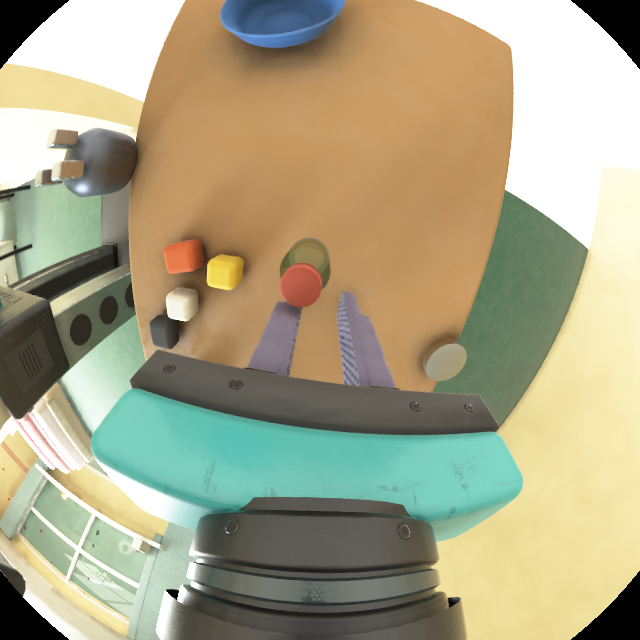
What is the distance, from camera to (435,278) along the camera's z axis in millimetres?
223

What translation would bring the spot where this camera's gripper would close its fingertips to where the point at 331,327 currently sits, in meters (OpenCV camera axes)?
(0.010, 0.024, 0.041)

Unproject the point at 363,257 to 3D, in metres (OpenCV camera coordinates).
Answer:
(0.040, -0.057, 0.216)

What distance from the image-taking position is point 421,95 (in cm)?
14.3

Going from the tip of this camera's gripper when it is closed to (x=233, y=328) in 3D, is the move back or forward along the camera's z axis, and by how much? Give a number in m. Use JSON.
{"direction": "forward", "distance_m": 0.043}

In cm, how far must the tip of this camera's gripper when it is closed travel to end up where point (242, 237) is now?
9.4

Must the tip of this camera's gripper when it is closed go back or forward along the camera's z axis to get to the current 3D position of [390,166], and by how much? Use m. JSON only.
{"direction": "back", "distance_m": 0.029}

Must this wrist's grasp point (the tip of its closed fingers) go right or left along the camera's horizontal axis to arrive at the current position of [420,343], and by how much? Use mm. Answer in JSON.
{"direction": "right", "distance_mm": 110}

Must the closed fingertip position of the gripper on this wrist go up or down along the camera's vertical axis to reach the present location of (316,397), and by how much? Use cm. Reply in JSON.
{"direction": "down", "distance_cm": 4.0}

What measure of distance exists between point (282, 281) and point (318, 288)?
2.0 cm

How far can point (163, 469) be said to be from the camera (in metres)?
0.039

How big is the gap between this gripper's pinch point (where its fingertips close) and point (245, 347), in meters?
0.110

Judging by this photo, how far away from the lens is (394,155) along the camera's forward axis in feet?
0.569

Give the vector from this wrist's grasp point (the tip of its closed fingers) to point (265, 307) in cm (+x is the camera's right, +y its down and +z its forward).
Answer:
(-5.6, 0.4, 3.2)

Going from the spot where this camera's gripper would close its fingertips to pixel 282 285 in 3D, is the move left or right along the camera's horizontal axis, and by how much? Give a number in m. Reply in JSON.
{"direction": "left", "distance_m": 0.022}

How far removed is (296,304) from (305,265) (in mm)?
23

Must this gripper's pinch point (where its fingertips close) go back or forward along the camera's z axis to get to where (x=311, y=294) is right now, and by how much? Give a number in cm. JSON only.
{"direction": "back", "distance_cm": 7.0}

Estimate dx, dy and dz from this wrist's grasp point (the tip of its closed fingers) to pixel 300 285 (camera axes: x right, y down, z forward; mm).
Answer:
(-12, -3, -73)

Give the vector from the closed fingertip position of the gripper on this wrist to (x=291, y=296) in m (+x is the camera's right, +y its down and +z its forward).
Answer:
(-0.017, 0.003, -0.070)
